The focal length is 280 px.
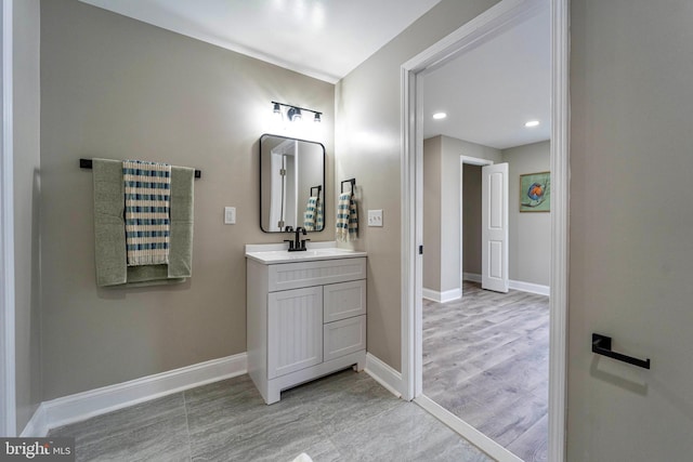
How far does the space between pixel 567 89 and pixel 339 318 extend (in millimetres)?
1821

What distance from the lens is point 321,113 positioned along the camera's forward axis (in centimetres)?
251

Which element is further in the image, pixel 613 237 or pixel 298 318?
pixel 298 318

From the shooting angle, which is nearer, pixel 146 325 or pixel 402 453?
pixel 402 453

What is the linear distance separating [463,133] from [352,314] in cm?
327

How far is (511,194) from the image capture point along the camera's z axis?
4.88 metres

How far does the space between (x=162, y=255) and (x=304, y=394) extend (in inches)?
51.9

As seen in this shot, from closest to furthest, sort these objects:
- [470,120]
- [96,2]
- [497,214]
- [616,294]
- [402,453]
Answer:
[616,294] < [402,453] < [96,2] < [470,120] < [497,214]

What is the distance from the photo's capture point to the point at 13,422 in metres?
1.19

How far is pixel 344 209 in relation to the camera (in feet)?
7.59

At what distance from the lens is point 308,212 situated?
2.46m

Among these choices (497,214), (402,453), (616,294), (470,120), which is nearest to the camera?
(616,294)

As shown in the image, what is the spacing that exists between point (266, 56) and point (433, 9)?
50.8 inches

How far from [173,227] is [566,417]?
229 centimetres

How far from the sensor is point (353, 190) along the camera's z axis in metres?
2.37

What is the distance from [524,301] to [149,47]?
5034mm

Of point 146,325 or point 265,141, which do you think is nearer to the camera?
point 146,325

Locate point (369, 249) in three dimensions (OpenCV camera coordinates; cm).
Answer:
(19, 15, 222)

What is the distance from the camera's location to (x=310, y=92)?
2475 millimetres

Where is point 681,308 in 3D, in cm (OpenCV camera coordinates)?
(104, 24, 86)

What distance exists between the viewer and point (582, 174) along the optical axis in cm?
107

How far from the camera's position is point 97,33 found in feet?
5.59

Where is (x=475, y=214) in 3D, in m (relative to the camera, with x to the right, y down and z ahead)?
(2.56, -0.32, 5.52)
